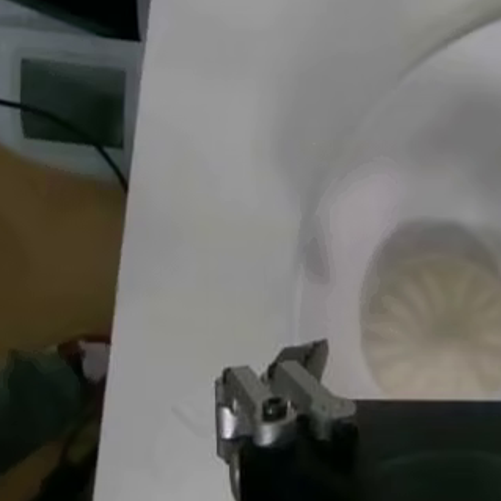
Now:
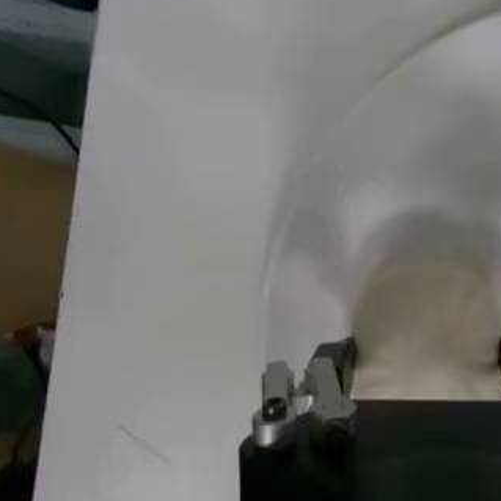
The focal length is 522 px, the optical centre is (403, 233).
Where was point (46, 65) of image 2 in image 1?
[87, 91]
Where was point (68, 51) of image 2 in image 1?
[108, 77]
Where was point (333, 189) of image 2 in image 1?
[355, 187]
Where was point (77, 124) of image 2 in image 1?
[119, 144]
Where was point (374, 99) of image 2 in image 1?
[391, 103]
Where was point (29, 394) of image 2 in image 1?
[73, 405]
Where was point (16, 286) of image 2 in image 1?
[60, 302]
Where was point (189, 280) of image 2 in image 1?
[225, 276]
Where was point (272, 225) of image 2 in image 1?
[300, 223]
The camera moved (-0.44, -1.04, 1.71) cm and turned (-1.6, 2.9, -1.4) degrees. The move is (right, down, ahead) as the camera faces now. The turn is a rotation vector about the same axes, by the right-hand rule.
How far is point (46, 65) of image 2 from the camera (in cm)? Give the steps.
In image 1: (87, 91)
Lens distortion: small
Corrected for the turn = (87, 91) rotated by (1.6, -2.9, 1.4) degrees = (51, 62)
Parallax in x = 51 - 46 = 5 px, too small to triangulate
Estimated depth ~ 75.1 cm
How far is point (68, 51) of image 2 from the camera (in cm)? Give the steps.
In image 1: (108, 77)
Lens distortion: small
Corrected for the turn = (108, 77) rotated by (1.6, -2.9, 1.4) degrees = (73, 48)
Parallax in x = 73 - 68 = 5 px, too small to triangulate
Estimated depth ~ 74.6 cm
